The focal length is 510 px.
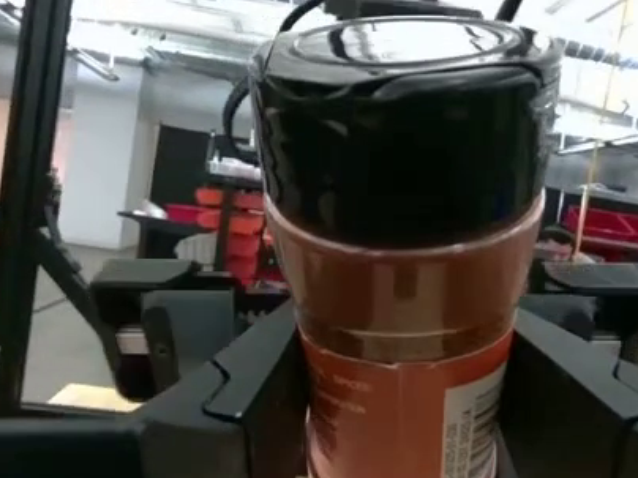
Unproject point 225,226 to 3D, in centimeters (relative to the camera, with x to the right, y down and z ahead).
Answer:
(-47.8, -6.6, 264.1)

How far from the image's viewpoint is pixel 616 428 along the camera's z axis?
0.194 feet

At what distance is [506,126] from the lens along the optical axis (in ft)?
0.202

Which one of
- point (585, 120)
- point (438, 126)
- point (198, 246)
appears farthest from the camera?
point (585, 120)

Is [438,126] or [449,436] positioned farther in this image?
[449,436]

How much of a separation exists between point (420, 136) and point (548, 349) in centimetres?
4.1

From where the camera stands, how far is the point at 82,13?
428.2 cm

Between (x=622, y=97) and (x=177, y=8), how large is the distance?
13.161 feet

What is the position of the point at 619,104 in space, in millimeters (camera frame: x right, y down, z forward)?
(2789, -1244, 4527)

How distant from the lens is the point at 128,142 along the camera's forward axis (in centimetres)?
499.6

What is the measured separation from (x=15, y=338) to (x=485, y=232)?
0.610 meters

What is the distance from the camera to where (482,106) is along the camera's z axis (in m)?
0.059

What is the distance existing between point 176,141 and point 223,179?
170.7 centimetres

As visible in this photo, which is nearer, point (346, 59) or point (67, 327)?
point (346, 59)

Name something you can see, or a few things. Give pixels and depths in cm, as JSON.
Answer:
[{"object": "black lid", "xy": [394, 101], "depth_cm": 5.8}]

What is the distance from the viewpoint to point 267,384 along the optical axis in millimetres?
70

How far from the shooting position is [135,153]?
500.2cm

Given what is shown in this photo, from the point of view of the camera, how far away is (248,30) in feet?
14.032
